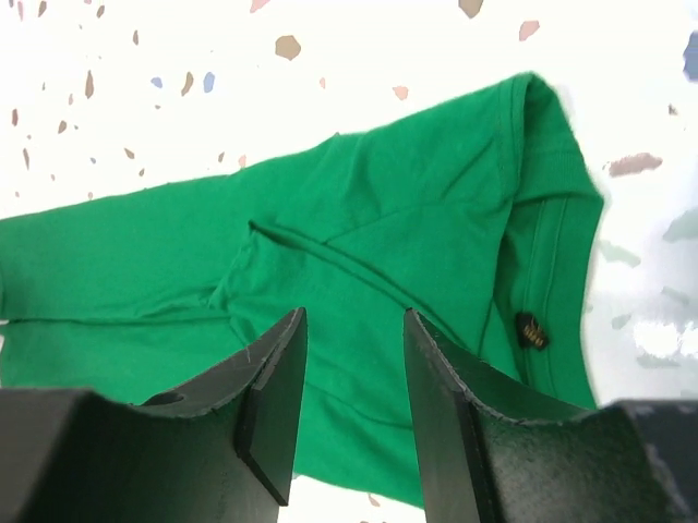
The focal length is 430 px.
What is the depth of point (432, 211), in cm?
20.7
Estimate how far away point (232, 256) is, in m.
0.29
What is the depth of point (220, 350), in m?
0.31
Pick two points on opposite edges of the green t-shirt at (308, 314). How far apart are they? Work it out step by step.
True size ≈ 21.0 cm
Edges: (265, 161), (357, 489)
Size in pixels = √((357 - 265)² + (489 - 161)²) = 341 px
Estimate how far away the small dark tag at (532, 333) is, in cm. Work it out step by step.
True size ≈ 1.7 cm
Edges: (530, 312), (534, 347)
Size in pixels = √((534 - 530)² + (347 - 312)²) = 35 px
Distance from the camera = focal length · true size / size in pixels = 430 · 1.7 / 35 = 20.9 cm
